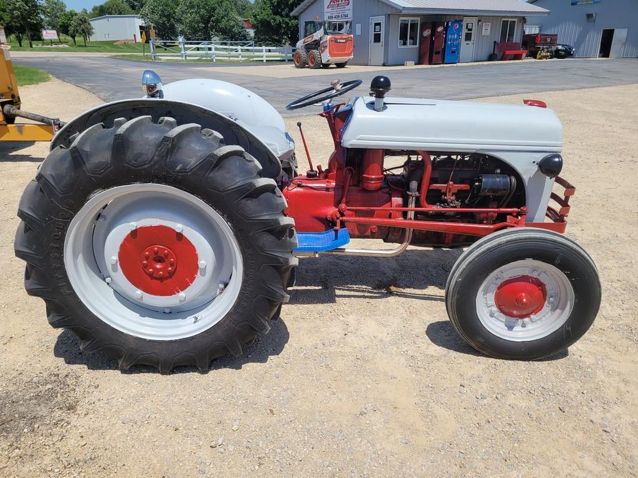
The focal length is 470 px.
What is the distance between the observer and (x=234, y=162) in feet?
7.55

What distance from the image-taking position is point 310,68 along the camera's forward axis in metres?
23.1

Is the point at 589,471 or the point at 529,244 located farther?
the point at 529,244

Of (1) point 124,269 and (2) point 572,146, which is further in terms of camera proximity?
(2) point 572,146

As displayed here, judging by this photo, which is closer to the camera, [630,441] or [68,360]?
[630,441]

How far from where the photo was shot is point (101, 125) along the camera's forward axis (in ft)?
7.82

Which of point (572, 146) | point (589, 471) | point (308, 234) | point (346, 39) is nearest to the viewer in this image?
point (589, 471)

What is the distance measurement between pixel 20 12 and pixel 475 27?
4677 cm

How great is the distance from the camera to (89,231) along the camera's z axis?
8.20ft

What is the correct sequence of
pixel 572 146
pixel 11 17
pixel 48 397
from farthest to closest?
1. pixel 11 17
2. pixel 572 146
3. pixel 48 397

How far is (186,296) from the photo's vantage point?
2.58 m

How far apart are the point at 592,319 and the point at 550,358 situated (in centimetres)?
33

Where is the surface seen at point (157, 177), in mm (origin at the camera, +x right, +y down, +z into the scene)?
(-769, -296, 2258)

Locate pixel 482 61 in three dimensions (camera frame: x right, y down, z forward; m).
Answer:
(9.25, -10.03, 26.73)

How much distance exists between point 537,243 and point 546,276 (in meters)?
0.26

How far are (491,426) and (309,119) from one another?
800 centimetres

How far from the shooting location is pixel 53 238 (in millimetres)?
2324

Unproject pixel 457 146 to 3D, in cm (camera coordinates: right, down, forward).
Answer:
(81, -54, 278)

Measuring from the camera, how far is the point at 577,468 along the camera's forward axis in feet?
6.68

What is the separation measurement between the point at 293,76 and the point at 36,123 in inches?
464

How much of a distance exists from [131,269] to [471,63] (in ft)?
86.4

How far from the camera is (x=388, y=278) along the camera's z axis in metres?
3.71

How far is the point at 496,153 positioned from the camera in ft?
9.19
